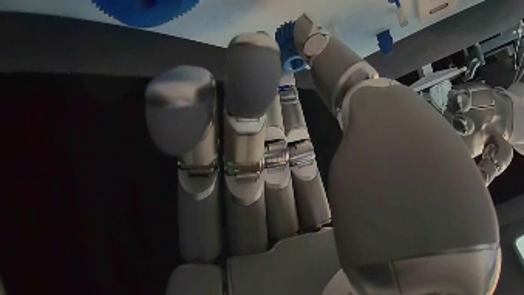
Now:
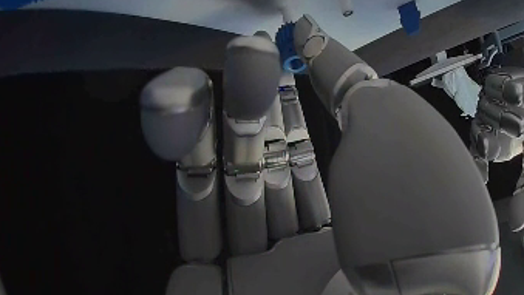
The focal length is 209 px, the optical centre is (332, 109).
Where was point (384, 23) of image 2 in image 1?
[366, 47]
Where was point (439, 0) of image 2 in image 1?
[406, 30]
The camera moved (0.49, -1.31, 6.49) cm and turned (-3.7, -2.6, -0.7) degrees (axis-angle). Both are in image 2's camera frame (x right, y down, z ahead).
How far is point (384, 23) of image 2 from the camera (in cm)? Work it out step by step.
In image 1: (366, 47)
Lens distortion: too large to triangulate
Estimated depth ≈ 22.3 cm
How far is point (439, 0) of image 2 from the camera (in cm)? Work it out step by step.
In image 1: (406, 30)
Lens distortion: too large to triangulate
Estimated depth ≈ 19.8 cm
